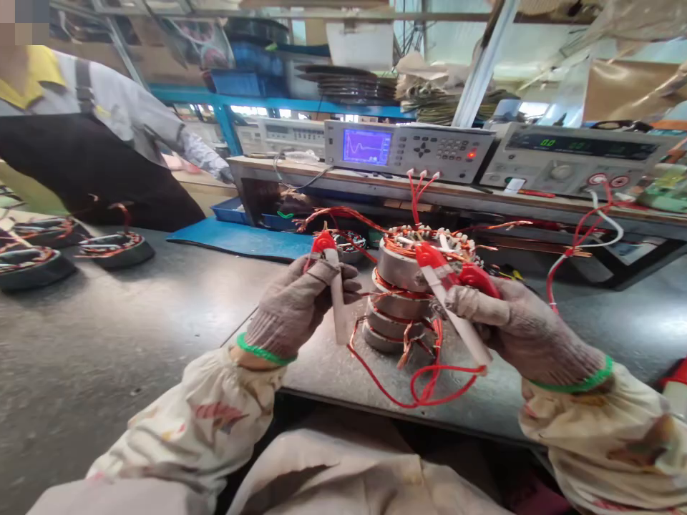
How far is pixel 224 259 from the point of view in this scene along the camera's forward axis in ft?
2.215

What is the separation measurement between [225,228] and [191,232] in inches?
3.76

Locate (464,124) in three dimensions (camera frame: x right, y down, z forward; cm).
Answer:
(42.9, -62.3, 75.3)

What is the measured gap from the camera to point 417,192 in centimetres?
49.8

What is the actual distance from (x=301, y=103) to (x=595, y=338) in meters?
1.905

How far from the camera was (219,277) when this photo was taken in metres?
0.626

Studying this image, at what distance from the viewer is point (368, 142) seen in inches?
21.58

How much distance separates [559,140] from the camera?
1.410 feet

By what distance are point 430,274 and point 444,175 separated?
18.94 inches

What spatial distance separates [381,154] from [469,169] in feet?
0.722

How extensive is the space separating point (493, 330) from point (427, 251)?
3.86 inches

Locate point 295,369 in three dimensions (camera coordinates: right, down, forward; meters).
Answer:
(-0.080, 0.254, 0.393)

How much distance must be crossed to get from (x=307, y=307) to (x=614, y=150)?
2.361 ft

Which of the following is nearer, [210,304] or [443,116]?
[210,304]

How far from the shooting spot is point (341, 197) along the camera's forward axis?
1.000 meters

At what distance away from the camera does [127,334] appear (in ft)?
1.557

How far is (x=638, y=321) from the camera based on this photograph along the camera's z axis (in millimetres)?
484

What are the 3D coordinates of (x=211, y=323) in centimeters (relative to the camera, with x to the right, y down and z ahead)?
(-26.8, 17.8, 48.9)

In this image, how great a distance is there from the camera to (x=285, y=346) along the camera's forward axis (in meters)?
0.200
